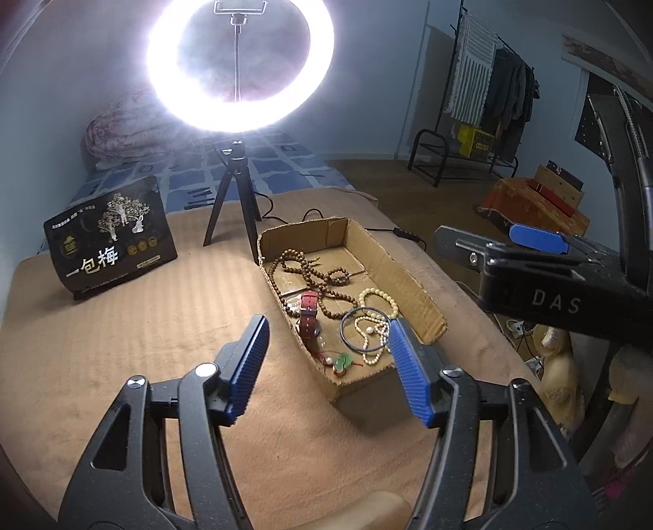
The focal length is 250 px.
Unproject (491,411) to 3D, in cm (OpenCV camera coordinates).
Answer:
(5.4, 5.1, 5.8)

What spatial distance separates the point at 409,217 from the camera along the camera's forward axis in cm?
132.3

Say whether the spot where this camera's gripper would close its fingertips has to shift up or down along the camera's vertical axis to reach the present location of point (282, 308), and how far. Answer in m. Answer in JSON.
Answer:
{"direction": "down", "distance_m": 0.023}

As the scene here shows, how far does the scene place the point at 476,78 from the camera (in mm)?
1330

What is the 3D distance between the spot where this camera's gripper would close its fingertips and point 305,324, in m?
0.156

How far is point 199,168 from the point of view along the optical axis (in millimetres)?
744

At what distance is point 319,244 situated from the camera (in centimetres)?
44.5

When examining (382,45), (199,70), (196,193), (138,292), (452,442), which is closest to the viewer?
(452,442)

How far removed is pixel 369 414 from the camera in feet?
0.803

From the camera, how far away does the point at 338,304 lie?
0.363m

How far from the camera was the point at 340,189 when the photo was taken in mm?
684

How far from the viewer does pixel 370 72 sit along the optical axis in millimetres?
1485

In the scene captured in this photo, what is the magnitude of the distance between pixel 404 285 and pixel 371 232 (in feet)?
0.654

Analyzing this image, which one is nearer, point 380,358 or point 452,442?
point 452,442

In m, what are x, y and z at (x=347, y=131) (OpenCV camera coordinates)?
(0.159, -0.970, 1.778)

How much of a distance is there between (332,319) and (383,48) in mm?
1982

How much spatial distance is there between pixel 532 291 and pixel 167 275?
455 millimetres

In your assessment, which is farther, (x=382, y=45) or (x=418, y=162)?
(x=418, y=162)

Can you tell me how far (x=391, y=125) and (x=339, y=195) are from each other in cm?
163.3

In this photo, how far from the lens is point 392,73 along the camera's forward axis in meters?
1.536

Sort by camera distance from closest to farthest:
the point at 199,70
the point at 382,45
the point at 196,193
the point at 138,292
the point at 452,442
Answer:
the point at 452,442
the point at 199,70
the point at 138,292
the point at 196,193
the point at 382,45

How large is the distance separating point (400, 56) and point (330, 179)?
1.612m

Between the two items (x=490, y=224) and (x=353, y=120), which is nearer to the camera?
(x=490, y=224)

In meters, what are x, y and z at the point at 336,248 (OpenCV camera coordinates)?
(0.017, -0.015, 0.461)

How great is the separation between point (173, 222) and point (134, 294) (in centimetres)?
20.7

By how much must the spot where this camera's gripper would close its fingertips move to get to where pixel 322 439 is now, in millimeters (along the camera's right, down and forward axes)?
(-5, 161, 87)

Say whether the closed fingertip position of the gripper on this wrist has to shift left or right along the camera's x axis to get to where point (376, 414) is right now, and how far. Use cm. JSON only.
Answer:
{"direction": "right", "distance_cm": 5.7}
